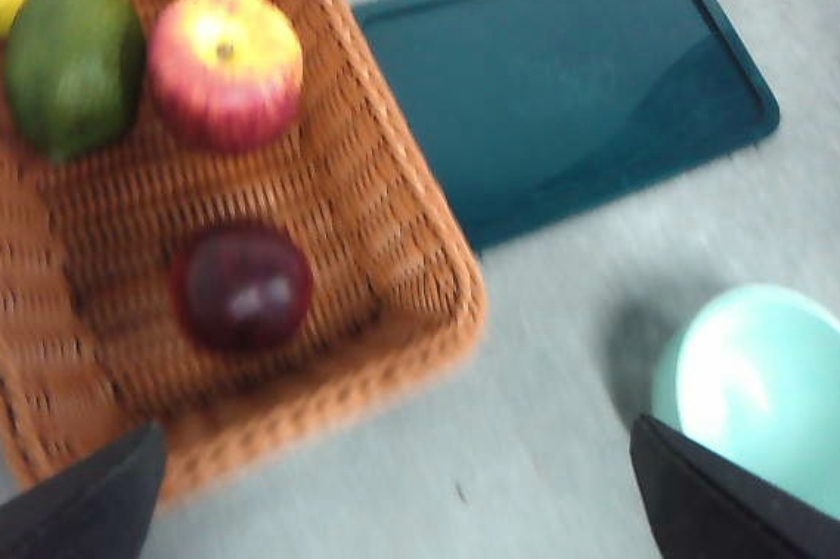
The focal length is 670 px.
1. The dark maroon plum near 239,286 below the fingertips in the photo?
No
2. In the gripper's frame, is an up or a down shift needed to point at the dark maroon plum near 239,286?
Down
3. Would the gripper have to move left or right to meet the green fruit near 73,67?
Left
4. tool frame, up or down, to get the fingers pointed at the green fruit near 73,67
Up
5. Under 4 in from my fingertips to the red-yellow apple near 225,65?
No
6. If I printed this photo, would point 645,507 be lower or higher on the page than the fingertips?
Lower
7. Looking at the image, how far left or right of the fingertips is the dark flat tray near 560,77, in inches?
3.9 in right
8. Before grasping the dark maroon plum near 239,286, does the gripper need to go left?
Yes
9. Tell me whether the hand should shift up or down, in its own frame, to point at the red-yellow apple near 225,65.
Up
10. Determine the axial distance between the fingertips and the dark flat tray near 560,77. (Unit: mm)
~332 mm
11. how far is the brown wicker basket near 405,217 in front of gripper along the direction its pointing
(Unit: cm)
~19.9 cm
